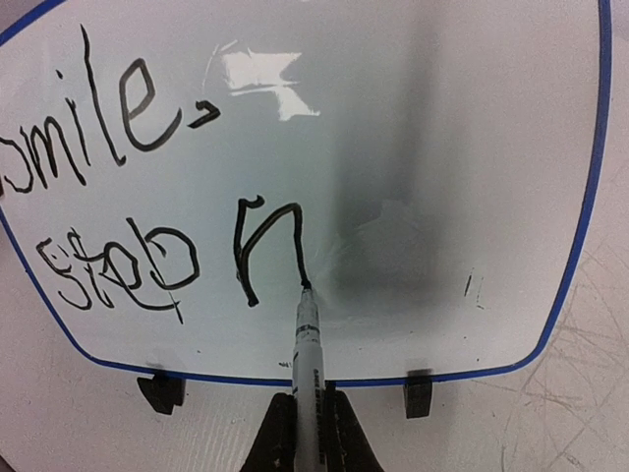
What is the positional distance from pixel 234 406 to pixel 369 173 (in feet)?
0.560

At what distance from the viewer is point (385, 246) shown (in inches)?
4.95

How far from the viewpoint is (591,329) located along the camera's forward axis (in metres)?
0.174

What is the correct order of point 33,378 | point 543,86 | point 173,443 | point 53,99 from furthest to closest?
point 33,378, point 173,443, point 53,99, point 543,86

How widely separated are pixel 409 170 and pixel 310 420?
8.3 cm

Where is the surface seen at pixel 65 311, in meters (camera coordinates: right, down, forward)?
(-0.156, 0.048, 0.176)

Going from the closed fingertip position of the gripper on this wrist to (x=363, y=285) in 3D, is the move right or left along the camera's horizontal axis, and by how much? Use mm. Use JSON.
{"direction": "right", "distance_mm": 20}

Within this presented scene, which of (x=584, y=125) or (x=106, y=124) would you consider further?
(x=106, y=124)

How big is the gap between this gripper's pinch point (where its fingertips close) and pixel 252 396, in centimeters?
12.3

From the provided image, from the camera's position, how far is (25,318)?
253 mm

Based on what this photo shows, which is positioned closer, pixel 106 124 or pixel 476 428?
pixel 106 124

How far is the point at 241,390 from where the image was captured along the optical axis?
201 millimetres

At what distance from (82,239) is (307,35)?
0.138m

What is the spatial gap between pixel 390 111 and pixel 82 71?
116 millimetres

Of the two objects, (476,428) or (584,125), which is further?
(476,428)

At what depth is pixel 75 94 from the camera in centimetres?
10.5

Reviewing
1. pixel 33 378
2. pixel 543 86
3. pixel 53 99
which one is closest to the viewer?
pixel 543 86

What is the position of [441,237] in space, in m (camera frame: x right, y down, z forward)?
(0.050, 0.000, 0.121)

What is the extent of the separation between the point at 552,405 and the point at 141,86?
27.8cm

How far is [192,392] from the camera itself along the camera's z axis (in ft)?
0.673

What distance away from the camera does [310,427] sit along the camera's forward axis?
0.073 m

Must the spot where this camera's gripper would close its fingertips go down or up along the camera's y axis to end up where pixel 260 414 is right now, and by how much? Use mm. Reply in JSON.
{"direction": "down", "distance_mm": 61}

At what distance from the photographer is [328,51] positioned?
0.093 meters

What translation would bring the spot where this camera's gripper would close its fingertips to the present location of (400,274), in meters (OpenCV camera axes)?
(0.035, -0.036, 0.038)

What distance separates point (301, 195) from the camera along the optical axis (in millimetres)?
119

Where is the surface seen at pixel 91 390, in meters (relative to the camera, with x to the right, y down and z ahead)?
(-0.172, 0.123, 0.213)
